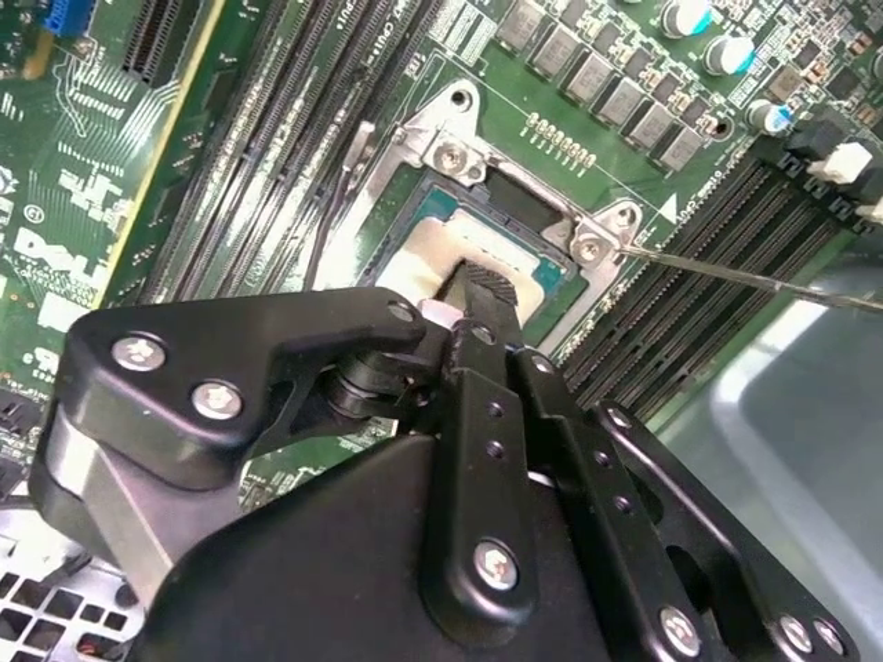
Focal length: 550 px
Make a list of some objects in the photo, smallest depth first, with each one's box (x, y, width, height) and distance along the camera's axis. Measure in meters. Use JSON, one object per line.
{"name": "green computer motherboard", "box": [0, 0, 883, 463], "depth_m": 0.119}
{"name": "black RAM slot", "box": [123, 0, 78, 88], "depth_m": 0.124}
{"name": "silver cylindrical capacitor", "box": [704, 36, 52, 40], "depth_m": 0.130}
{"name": "white plastic connector", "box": [807, 142, 65, 43], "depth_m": 0.134}
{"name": "silver cylindrical capacitor", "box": [746, 99, 47, 36], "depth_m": 0.138}
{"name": "white plastic connector", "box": [857, 197, 26, 26], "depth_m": 0.143}
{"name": "black RAM slot", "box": [563, 145, 286, 273], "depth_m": 0.173}
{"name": "perforated metal panel", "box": [0, 510, 143, 152], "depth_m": 0.229}

